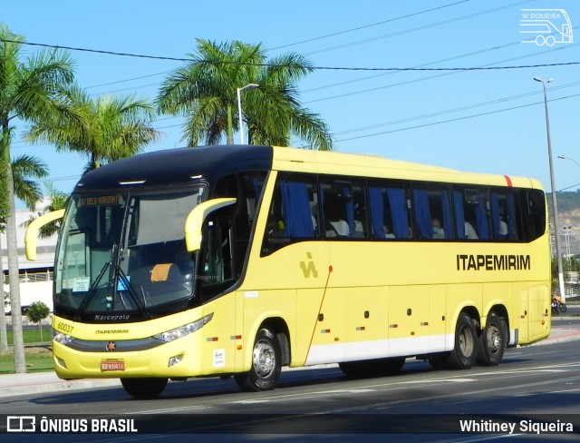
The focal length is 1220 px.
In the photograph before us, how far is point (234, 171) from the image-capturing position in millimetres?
19125

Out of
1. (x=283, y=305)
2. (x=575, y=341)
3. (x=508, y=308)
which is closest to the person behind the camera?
(x=283, y=305)

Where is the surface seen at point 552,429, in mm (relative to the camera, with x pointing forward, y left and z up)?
(12578, -2698, -2139)

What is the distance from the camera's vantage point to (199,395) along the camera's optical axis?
2000 cm

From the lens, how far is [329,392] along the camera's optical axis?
61.6 ft

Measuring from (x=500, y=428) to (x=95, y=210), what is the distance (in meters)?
8.46

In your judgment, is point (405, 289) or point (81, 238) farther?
point (405, 289)

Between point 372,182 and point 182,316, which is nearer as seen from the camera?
point 182,316

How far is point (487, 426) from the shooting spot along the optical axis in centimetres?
1292

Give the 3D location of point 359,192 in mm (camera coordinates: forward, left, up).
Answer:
(21922, -1243, 512)

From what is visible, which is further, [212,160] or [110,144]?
[110,144]

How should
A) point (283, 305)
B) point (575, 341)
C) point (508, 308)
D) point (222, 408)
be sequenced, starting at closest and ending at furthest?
point (222, 408)
point (283, 305)
point (508, 308)
point (575, 341)

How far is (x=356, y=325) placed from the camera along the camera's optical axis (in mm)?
21719

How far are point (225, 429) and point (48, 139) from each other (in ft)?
78.1

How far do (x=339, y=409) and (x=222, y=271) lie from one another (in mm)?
4083

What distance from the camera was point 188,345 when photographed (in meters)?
18.0

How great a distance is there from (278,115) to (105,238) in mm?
24813

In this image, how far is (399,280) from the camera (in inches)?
899

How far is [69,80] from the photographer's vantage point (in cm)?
3288

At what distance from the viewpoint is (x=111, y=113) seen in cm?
4131

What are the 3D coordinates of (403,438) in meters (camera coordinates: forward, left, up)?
(12.07, -1.12, -2.13)

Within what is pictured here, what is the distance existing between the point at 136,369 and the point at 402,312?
6.59 metres

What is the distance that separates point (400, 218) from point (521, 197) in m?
5.23
